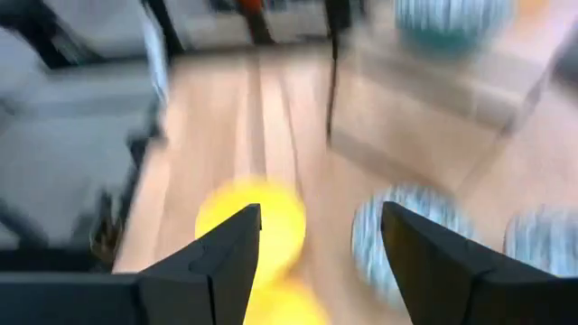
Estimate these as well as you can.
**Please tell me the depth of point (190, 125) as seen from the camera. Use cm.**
Close to 50.7 cm.

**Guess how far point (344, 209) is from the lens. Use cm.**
It's roughly 37.0 cm from the lens.

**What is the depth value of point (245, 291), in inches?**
I'd say 3.3 in.

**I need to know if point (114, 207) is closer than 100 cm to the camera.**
Yes

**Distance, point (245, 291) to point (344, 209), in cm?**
Straight line: 29.7 cm.

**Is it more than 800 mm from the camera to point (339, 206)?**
No

